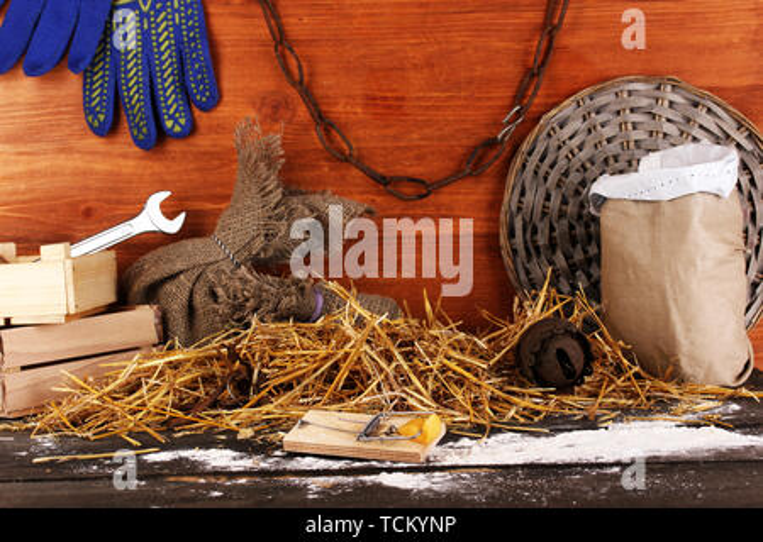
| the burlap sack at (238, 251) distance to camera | 856 millimetres |
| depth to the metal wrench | 859 millimetres |
